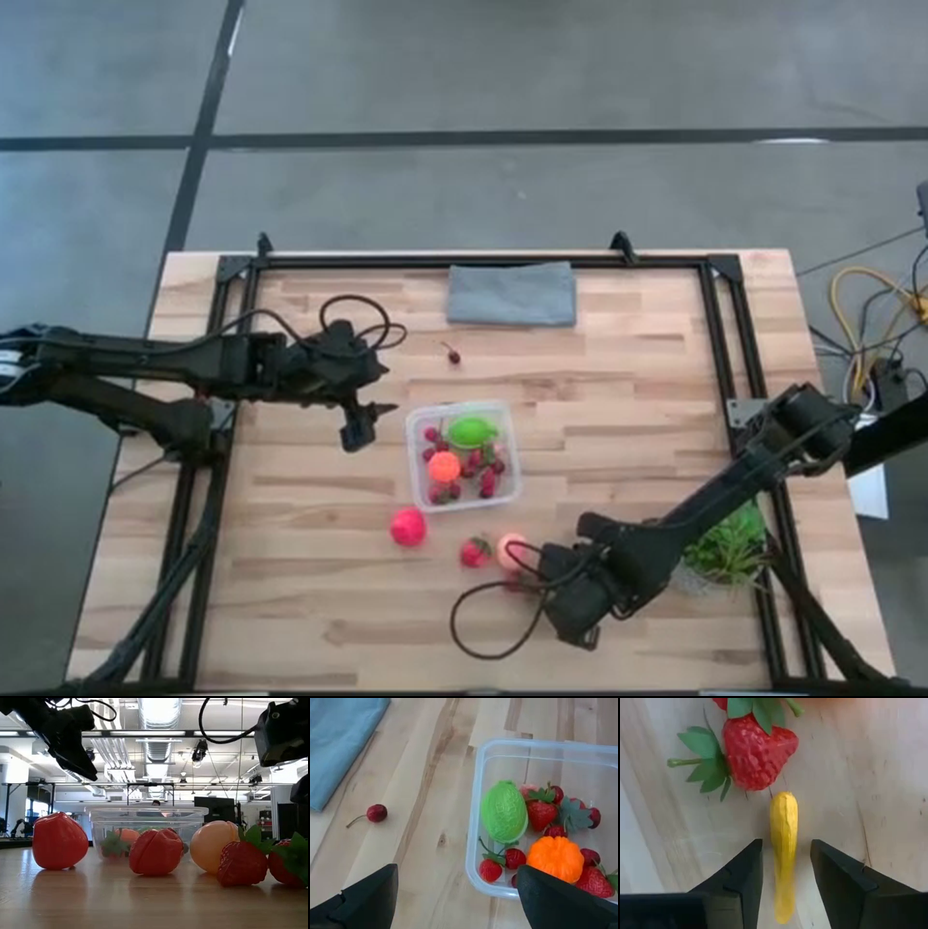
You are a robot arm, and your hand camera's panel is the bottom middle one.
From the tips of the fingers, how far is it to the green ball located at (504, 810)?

roughly 15.1 cm

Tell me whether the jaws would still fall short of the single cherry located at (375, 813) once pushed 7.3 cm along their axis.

yep

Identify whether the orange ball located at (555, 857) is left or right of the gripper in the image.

right

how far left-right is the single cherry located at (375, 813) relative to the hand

left by 8.4 cm

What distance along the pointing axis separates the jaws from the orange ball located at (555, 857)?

roughly 11.0 cm

